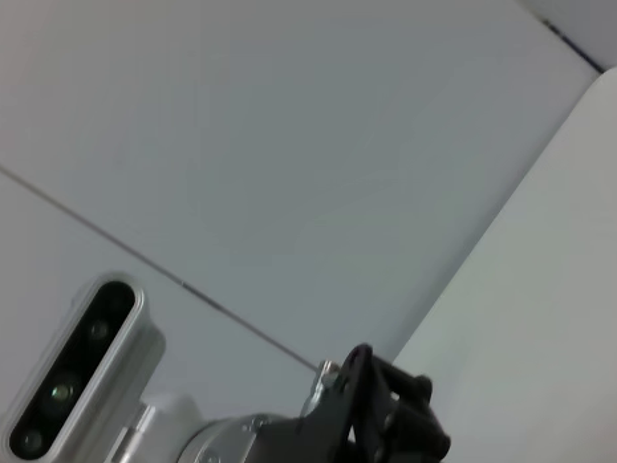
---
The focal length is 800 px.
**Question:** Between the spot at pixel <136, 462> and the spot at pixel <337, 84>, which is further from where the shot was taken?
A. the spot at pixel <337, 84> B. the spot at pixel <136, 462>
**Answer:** A

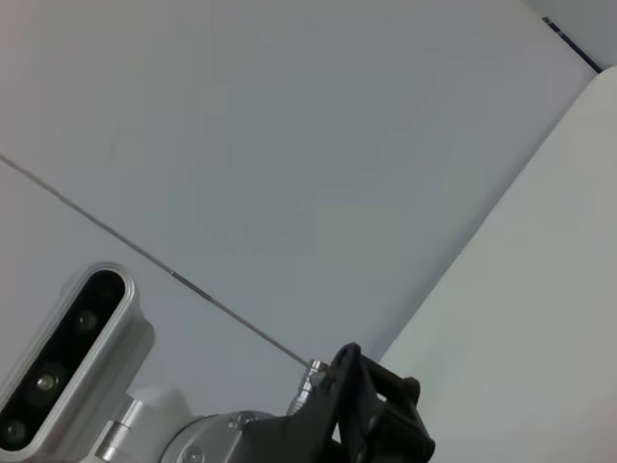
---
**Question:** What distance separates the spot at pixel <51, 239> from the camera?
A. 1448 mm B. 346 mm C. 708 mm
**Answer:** C

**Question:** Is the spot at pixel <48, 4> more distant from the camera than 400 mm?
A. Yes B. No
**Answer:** A

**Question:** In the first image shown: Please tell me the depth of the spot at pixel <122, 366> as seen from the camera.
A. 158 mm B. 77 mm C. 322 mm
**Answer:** C

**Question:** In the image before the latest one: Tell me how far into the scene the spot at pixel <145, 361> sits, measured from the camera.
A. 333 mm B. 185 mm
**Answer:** A

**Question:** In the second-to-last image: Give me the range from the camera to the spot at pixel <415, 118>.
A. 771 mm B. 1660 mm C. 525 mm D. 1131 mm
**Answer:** A

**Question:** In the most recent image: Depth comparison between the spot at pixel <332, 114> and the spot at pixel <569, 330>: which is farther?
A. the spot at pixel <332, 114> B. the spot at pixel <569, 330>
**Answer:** A

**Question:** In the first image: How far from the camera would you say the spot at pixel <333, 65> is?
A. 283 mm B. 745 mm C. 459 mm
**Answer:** B

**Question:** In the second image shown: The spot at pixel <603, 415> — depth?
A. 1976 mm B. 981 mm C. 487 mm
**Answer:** C

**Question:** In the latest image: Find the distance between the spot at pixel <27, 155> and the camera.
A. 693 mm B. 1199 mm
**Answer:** A

